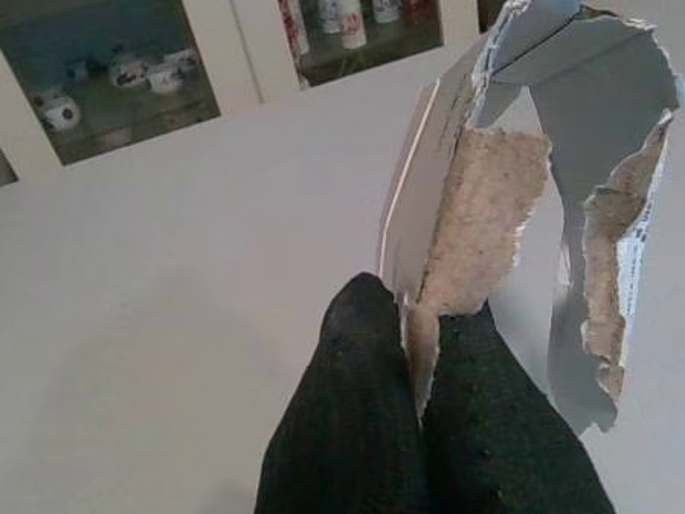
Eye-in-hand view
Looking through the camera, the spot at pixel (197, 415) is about 241 millimetres away.
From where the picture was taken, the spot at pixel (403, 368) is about 72 millimetres away.
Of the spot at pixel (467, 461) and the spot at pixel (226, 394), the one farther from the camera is the spot at pixel (226, 394).
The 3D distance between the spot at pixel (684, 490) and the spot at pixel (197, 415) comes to 168 millimetres.
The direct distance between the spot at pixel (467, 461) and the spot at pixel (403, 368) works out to 14 millimetres.
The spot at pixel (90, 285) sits 331 millimetres from the camera.
